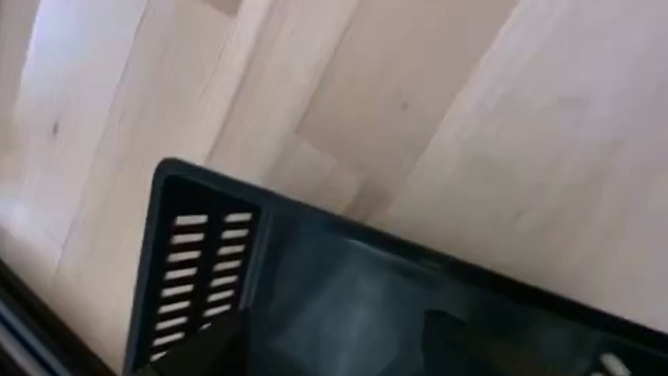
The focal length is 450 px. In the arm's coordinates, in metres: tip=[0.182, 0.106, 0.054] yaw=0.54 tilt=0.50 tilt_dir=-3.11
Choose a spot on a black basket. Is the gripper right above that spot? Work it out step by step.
Black basket: pixel (337, 287)
Where the gripper would land: (395, 284)
Offset right in the image ~ -0.021 m
Offset up in the image ~ -0.002 m
Image right, in the arm's axes = (cos(yaw), sin(yaw)) = (cos(0.54), sin(0.54)) = (0.858, 0.514)
Image up, in the arm's axes = (-sin(yaw), cos(yaw)) = (-0.514, 0.858)
Move = offset right * image right + offset up * image up = -0.021 * (0.858, 0.514) + (-0.002) * (-0.514, 0.858) = (-0.017, -0.013) m
Goal = tip + move = (0.182, 0.106) + (-0.017, -0.013) = (0.165, 0.093) m
Distance to move = sqrt((-0.017)**2 + (-0.013)**2) = 0.021 m
Lined up (within 0.02 m)? 0.021 >= 0.02, so no
